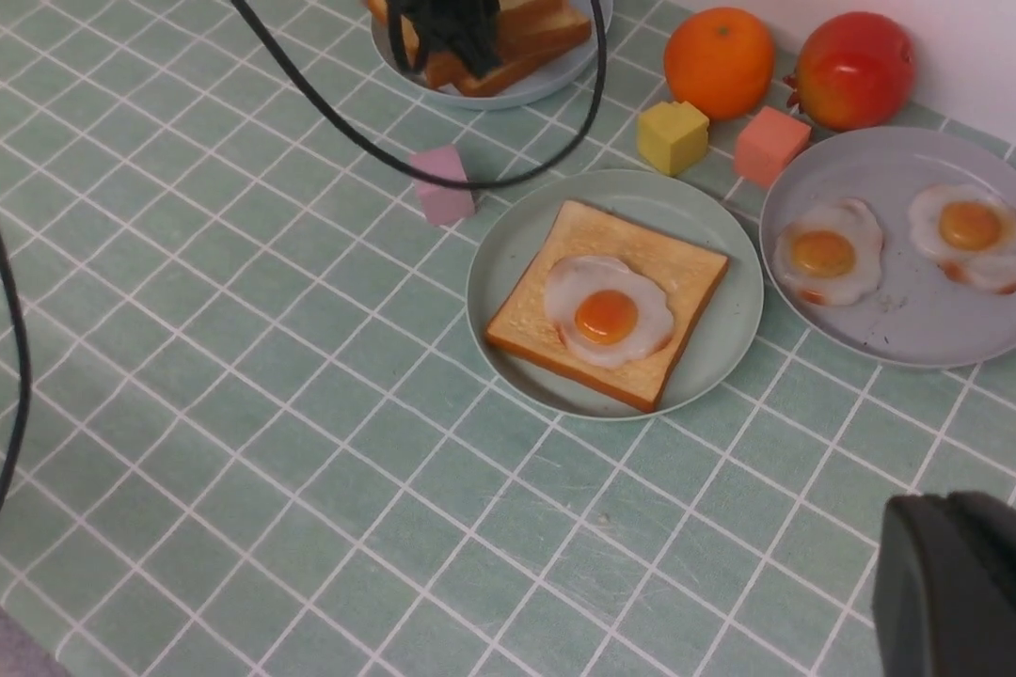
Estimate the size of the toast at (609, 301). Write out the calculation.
True span ≈ 11.3 cm
Edge pixels: (528, 266), (689, 336)
Span in pixels = √((689 − 528)² + (336 − 266)²) = 176 px
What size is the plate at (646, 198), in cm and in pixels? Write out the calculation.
True span ≈ 18.6 cm
Edge pixels: (468, 278), (761, 310)
Span in pixels = √((761 − 468)² + (310 − 278)²) = 295 px
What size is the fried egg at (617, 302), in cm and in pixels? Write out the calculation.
True span ≈ 7.0 cm
Edge pixels: (554, 326), (661, 287)
Span in pixels = √((661 − 554)² + (326 − 287)²) = 114 px
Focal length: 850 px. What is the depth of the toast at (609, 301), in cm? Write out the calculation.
Depth = focal length × true span / span in pixels = 850 × 11.3 / 176 = 54.6 cm
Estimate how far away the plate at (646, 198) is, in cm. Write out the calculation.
Depth = focal length × true span / span in pixels = 850 × 18.6 / 295 = 53.6 cm
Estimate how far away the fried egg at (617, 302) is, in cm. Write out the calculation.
Depth = focal length × true span / span in pixels = 850 × 7.0 / 114 = 52.2 cm
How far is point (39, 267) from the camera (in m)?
0.59
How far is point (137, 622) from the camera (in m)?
0.46
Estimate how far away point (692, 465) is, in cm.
49.3
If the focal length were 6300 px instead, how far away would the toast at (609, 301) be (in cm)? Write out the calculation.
Depth = focal length × true span / span in pixels = 6300 × 11.3 / 176 = 404.5 cm
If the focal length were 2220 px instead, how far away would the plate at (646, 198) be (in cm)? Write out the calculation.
Depth = focal length × true span / span in pixels = 2220 × 18.6 / 295 = 140.0 cm
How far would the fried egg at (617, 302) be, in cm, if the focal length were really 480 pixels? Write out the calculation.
Depth = focal length × true span / span in pixels = 480 × 7.0 / 114 = 29.5 cm
